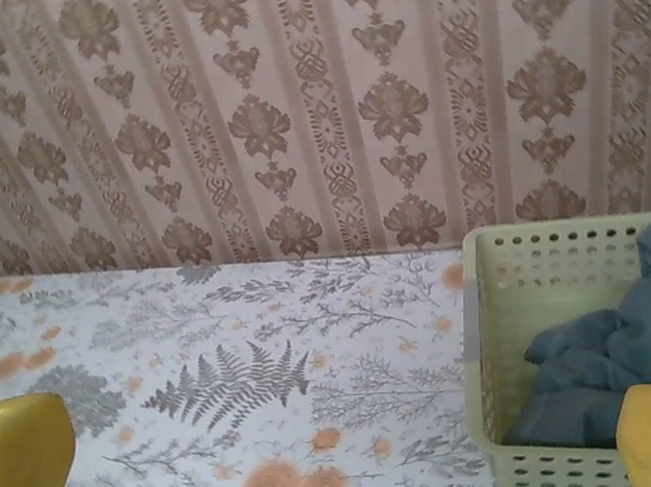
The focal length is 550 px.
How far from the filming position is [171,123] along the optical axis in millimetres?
589

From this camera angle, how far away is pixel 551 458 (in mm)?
315

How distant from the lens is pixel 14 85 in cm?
59.7

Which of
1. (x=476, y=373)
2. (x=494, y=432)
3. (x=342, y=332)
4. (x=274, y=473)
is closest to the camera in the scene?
(x=476, y=373)

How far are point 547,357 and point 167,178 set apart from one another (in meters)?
0.44

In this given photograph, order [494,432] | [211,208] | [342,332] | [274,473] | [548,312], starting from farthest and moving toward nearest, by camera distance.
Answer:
[211,208]
[342,332]
[548,312]
[274,473]
[494,432]

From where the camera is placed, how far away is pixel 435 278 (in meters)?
0.56

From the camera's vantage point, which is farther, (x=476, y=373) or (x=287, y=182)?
(x=287, y=182)

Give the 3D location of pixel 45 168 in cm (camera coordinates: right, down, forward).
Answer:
(-33.6, -9.0, 66.3)

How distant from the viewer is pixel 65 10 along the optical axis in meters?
0.53

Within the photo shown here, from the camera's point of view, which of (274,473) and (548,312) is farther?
(548,312)

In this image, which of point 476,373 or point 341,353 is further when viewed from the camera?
point 341,353

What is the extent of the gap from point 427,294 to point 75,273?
1.542 feet

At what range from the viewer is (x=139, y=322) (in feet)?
2.03

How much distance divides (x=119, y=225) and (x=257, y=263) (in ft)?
0.59

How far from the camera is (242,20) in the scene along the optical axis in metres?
0.50

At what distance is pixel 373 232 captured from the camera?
626 mm

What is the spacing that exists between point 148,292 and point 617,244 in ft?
1.64

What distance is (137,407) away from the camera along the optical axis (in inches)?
20.41

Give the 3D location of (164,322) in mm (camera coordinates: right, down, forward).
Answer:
(-174, 85, 607)

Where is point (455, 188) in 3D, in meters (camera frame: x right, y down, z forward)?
(0.135, -0.058, 0.570)

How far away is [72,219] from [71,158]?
0.09 m

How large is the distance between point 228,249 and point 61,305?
21.3 cm
